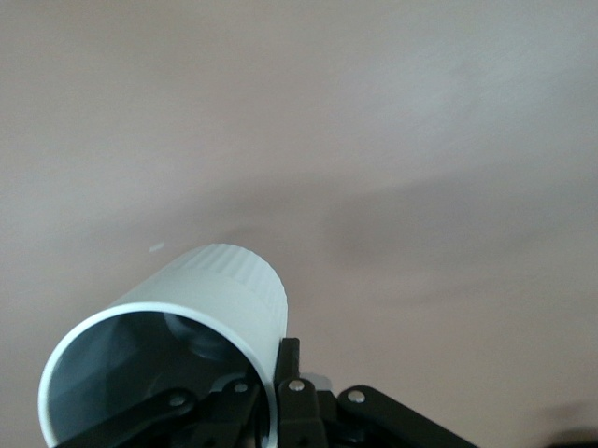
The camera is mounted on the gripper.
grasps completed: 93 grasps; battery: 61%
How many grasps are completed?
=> 93 grasps
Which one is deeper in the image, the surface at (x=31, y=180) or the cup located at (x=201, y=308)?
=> The surface at (x=31, y=180) is the more distant one.
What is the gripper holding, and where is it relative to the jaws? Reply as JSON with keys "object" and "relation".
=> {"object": "white cylindrical container", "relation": "between the black gripper jaws, with one jaw inside its opening"}
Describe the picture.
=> A black gripper holds a white, open-ended cylindrical container with a ribbed band near its far end, against a plain, blurry beige-grey surface.
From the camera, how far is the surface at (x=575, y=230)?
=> Maybe 307 millimeters.
